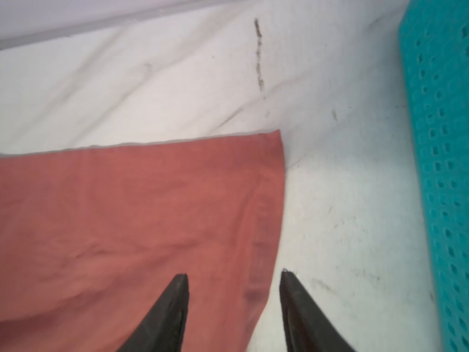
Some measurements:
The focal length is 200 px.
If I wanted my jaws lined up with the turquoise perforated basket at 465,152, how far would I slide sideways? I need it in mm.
136 mm right

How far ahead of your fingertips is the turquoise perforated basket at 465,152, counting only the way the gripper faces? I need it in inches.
1.7 in

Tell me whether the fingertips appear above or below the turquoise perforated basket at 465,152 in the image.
below

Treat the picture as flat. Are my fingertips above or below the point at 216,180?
below

